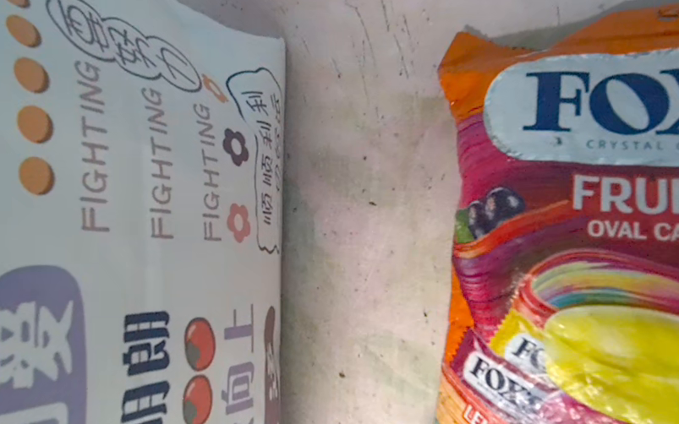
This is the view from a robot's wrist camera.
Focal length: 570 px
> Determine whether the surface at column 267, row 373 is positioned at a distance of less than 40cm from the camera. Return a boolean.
true
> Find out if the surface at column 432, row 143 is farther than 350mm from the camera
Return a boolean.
false
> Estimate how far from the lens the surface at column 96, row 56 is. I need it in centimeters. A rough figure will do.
roughly 15cm
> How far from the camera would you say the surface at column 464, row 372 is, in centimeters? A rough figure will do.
roughly 20cm
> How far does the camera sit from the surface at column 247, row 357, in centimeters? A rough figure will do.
roughly 20cm
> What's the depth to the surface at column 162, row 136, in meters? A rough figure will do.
roughly 0.17m
